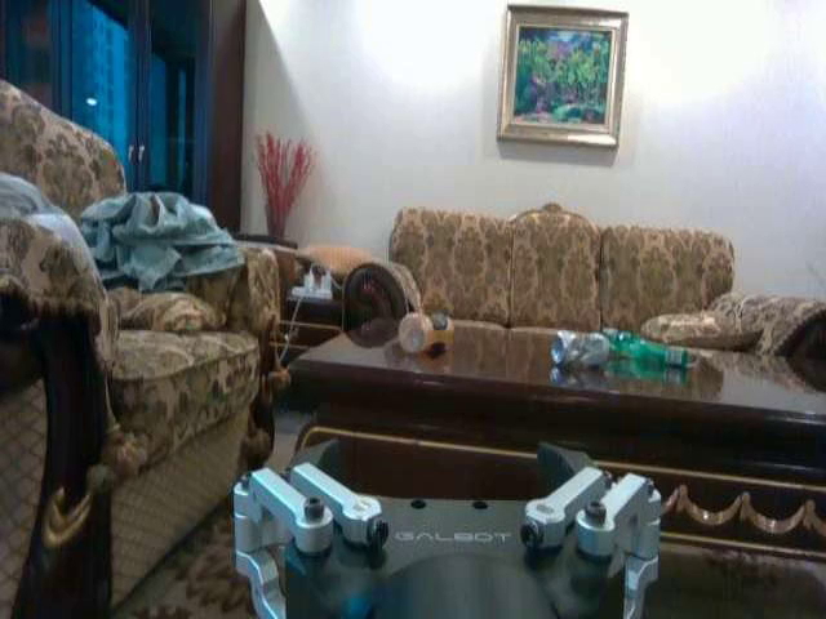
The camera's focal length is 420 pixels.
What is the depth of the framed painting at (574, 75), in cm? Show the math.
Actual size ≈ 78.2 cm
Edges: (502, 70), (622, 79)
Size in pixels = √((622 - 502)² + (79 - 70)²) = 120 px
Depth = focal length × actual size / size in pixels = 420 × 78.2 / 120 = 273.7 cm
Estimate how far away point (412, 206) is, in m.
2.669
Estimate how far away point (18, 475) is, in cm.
72.9
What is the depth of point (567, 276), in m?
2.523
